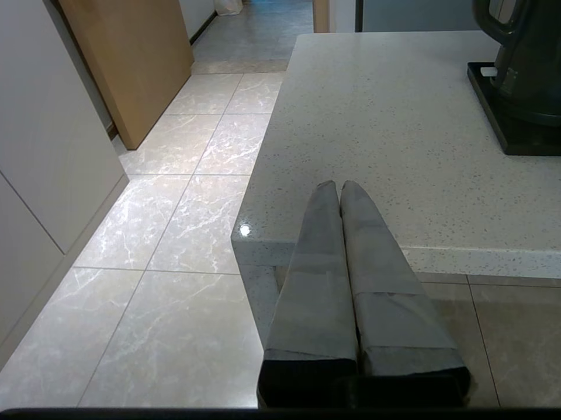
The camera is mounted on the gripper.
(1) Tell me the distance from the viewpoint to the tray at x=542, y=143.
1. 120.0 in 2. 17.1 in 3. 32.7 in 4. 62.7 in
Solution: 2
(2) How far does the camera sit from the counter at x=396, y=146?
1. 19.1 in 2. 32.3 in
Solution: 1
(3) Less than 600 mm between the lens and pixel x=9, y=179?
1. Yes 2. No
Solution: 2
